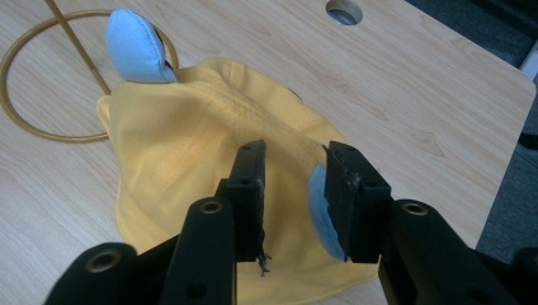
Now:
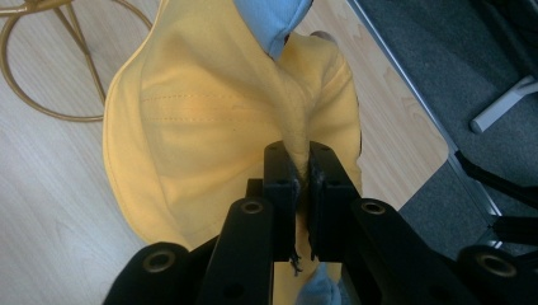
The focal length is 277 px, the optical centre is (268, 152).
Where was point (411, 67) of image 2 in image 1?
hidden
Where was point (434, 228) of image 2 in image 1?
[517, 217]
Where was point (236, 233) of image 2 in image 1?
on the gripper
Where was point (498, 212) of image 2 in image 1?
out of view
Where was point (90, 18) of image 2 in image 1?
[92, 36]
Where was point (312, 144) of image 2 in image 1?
moved
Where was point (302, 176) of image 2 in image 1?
moved
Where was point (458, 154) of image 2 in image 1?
hidden
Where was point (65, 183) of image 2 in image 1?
[87, 217]
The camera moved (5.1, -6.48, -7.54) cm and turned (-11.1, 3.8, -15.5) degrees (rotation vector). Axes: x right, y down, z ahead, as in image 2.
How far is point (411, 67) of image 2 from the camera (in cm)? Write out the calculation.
Match in image 1: hidden, so can't triangulate
Estimated depth ≈ 122.6 cm
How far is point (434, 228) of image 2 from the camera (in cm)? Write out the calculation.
Match in image 1: (517, 217)
Lens distortion: small
Without the rotation = (517, 217) rotated by (11.1, -3.8, 15.5) degrees = (459, 216)
Parallax in x = 459 - 434 = 25 px
Pixels from centre = 459 - 268 = 191 px
Depth = (focal length * move right - pixels from centre * move ahead) / parallax = (277 * 5.1 - 191 * (-7.54)) / 25 = (1412.7 - (-1440.14)) / 25 = 2852.84 / 25 = 114.1 cm
